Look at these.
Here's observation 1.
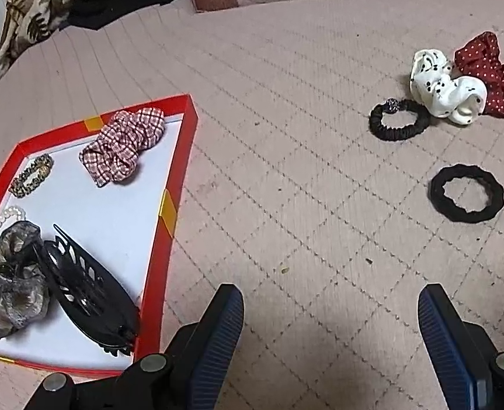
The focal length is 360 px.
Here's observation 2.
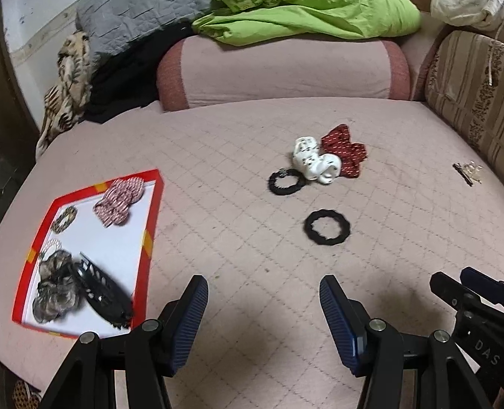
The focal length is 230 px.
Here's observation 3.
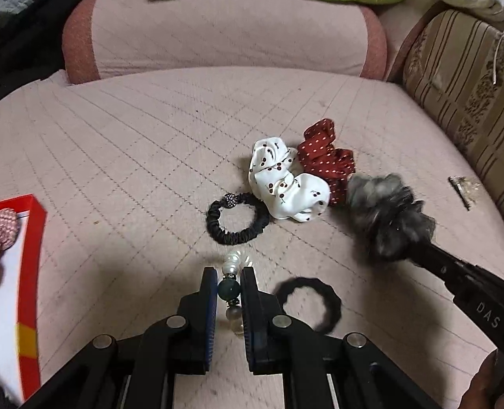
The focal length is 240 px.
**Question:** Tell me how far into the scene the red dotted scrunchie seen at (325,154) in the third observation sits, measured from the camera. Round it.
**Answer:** 8 in from the camera.

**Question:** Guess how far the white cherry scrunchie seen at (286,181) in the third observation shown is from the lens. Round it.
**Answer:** 8 in.

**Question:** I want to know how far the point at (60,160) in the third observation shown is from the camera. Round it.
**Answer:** 9 in, roughly.

